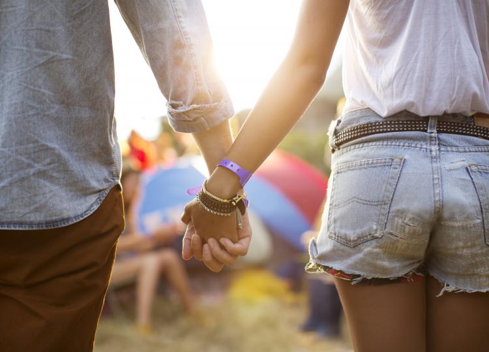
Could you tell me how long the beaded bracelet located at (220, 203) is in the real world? 0.08 meters
